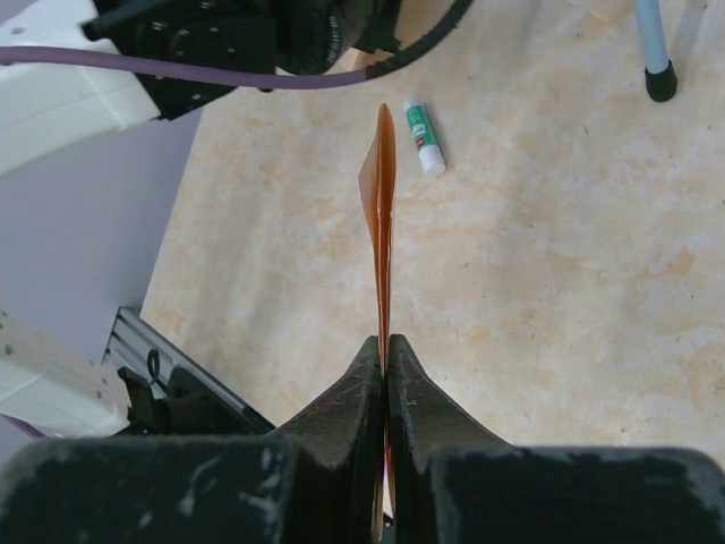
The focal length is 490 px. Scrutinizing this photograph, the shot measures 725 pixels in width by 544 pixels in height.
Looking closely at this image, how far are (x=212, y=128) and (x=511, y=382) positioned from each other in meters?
0.567

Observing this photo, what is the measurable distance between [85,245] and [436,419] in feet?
2.619

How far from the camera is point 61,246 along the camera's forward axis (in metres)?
0.734

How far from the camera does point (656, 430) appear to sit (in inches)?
12.05

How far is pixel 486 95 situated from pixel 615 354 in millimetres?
250

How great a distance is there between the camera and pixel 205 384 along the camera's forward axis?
2.033 ft

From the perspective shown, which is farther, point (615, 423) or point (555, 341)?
point (555, 341)

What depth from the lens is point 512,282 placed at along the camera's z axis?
38.9 cm

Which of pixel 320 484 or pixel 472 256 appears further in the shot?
pixel 472 256

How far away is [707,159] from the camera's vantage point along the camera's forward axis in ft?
1.024

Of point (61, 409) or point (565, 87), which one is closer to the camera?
point (565, 87)

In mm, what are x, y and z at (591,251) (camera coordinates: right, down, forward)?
(171, -16, 353)

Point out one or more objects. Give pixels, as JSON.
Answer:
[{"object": "envelope", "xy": [378, 193]}]

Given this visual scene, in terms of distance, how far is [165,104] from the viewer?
27.3cm

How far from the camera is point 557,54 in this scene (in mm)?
396

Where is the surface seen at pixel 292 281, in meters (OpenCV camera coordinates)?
(-0.077, 0.011, 0.560)

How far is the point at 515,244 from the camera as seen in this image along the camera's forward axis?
0.393 m

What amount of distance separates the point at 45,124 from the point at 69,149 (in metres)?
0.513
